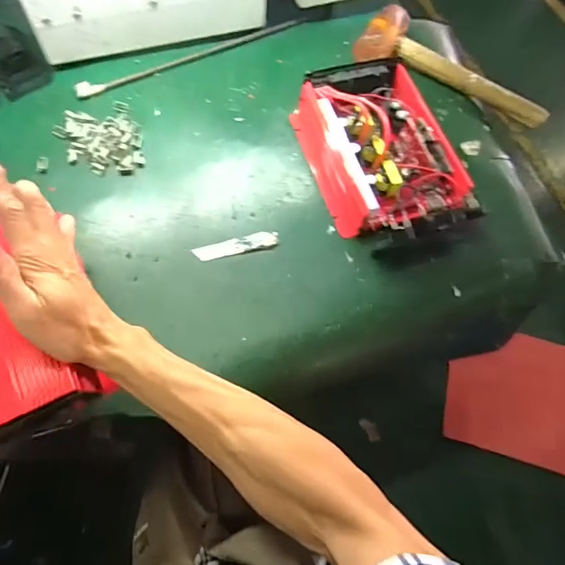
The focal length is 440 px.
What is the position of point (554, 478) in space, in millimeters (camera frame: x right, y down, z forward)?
(693, 498, 1189)

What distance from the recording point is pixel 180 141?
1.875ft

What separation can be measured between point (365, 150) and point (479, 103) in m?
0.229

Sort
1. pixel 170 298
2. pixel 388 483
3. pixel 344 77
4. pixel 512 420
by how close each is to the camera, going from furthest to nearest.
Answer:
pixel 512 420, pixel 388 483, pixel 344 77, pixel 170 298

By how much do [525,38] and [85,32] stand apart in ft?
5.485

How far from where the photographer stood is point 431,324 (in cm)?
57.4

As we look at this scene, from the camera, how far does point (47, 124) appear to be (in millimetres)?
558

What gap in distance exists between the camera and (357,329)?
1.732ft

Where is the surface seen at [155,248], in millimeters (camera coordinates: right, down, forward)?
(-152, -40, 515)

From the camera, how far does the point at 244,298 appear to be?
49.6 cm

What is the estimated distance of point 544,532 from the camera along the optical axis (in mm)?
1173

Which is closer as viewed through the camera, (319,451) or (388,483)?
(319,451)

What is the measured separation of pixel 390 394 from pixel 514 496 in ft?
1.539

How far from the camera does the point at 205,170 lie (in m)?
0.560

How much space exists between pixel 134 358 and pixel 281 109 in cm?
41.6

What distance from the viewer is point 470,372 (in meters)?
1.321

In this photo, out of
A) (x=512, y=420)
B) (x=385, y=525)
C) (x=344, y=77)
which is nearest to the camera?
(x=385, y=525)

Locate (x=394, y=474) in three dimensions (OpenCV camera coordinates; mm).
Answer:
(276, 476, 1138)

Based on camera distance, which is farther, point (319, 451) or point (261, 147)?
point (261, 147)

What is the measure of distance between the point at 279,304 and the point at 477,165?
0.338 m

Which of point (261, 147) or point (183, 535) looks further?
point (261, 147)

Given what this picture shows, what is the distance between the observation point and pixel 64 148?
1.790ft

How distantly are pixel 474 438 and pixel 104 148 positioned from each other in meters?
1.235
